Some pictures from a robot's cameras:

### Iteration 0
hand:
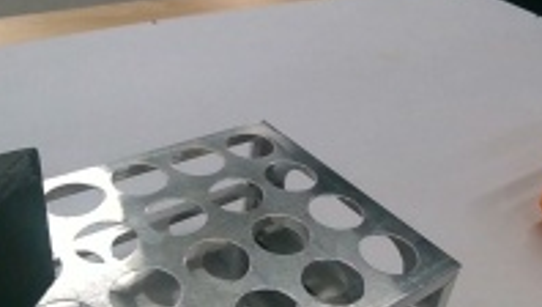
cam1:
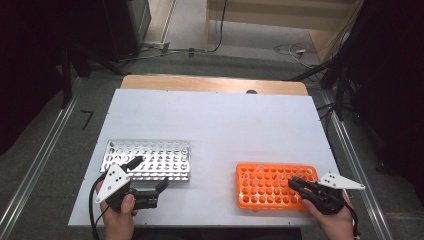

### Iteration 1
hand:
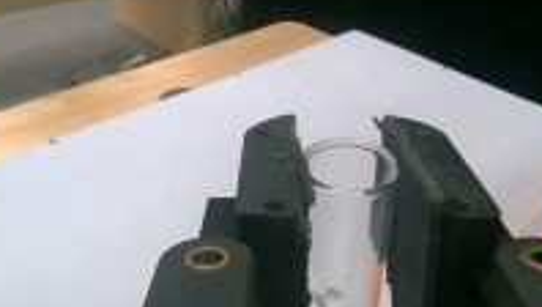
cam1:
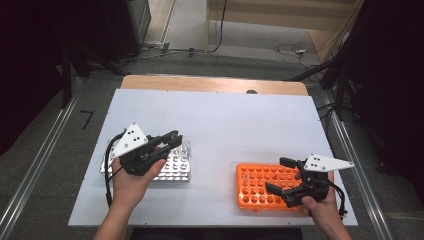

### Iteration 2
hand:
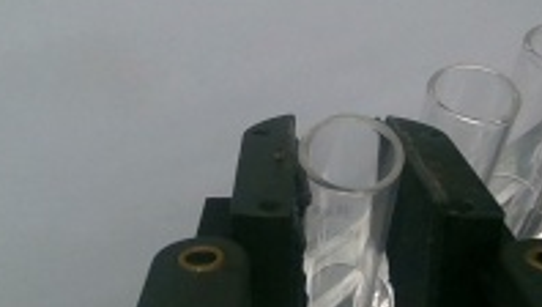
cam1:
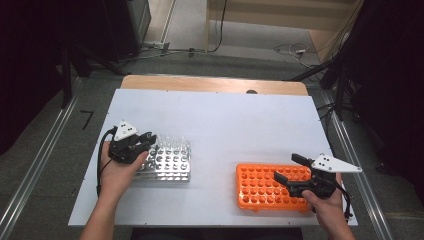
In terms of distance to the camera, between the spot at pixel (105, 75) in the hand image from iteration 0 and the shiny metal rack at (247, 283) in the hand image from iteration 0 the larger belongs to the spot at pixel (105, 75) in the hand image from iteration 0.
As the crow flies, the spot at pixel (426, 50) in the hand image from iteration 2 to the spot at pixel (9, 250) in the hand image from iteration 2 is 19 centimetres.
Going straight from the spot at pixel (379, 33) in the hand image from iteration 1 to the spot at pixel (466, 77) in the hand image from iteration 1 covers 90 centimetres.
